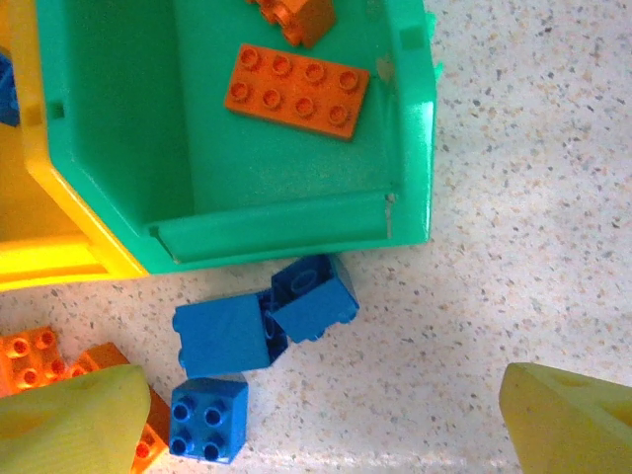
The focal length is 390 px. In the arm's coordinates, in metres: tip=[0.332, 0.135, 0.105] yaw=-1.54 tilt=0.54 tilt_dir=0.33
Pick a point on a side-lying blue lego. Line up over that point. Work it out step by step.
Side-lying blue lego: pixel (10, 113)
Going straight down, the gripper lands at: (356, 323)
Offset right in the picture ≈ -0.177 m
Offset up in the picture ≈ 0.108 m
Picture right, in the arm's axes = (cos(yaw), sin(yaw)) = (cos(-1.54), sin(-1.54)) = (0.031, -1.000)
Picture up, in the arm's axes = (-sin(yaw), cos(yaw)) = (1.000, 0.031)
Move = offset right · picture right + offset up · picture up = -0.177 · (0.031, -1.000) + 0.108 · (1.000, 0.031) = (0.103, 0.180) m
Goal = tip + move = (0.332, 0.135) + (0.103, 0.180) = (0.435, 0.315) m
Length of the move = √(0.103² + 0.180²) = 0.207 m
Lined up before moving (within 0.02 m)? 0.207 ≥ 0.02, so no
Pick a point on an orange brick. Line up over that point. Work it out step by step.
Orange brick: pixel (283, 88)
Going straight down, the gripper lands at: (356, 323)
Offset right in the picture ≈ -0.031 m
Offset up in the picture ≈ 0.110 m
Picture right, in the arm's axes = (cos(yaw), sin(yaw)) = (cos(-1.54), sin(-1.54)) = (0.031, -1.000)
Picture up, in the arm's axes = (-sin(yaw), cos(yaw)) = (1.000, 0.031)
Move = offset right · picture right + offset up · picture up = -0.031 · (0.031, -1.000) + 0.110 · (1.000, 0.031) = (0.109, 0.034) m
Goal = tip + move = (0.332, 0.135) + (0.109, 0.034) = (0.441, 0.169) m
Length of the move = √(0.109² + 0.034²) = 0.114 m
Lined up before moving (within 0.02 m)? 0.114 ≥ 0.02, so no
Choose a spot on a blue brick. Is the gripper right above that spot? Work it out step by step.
Blue brick: pixel (229, 335)
Going straight down, the gripper lands at: (356, 323)
Offset right in the picture ≈ -0.051 m
Offset up in the picture ≈ -0.001 m
Picture right, in the arm's axes = (cos(yaw), sin(yaw)) = (cos(-1.54), sin(-1.54)) = (0.031, -1.000)
Picture up, in the arm's axes = (-sin(yaw), cos(yaw)) = (1.000, 0.031)
Move = offset right · picture right + offset up · picture up = -0.051 · (0.031, -1.000) + (-0.001) · (1.000, 0.031) = (-0.003, 0.051) m
Goal = tip + move = (0.332, 0.135) + (-0.003, 0.051) = (0.329, 0.186) m
Length of the move = √((-0.003)² + 0.051²) = 0.051 m
Lined up (within 0.02 m)? 0.051 ≥ 0.02, so no
